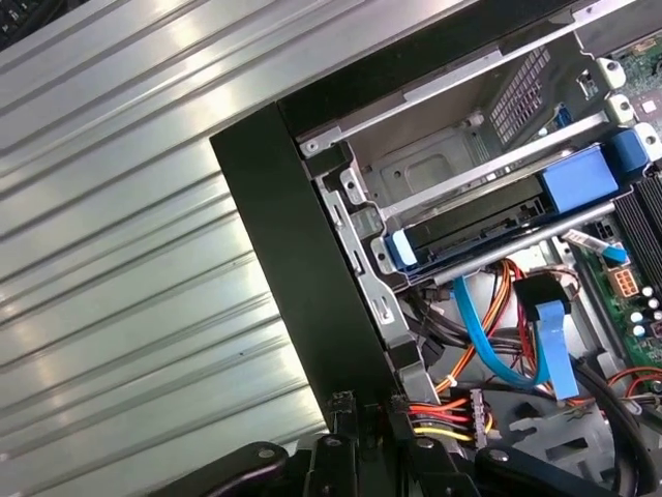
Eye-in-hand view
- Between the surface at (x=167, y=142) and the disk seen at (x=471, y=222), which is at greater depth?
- The surface at (x=167, y=142) is more distant.
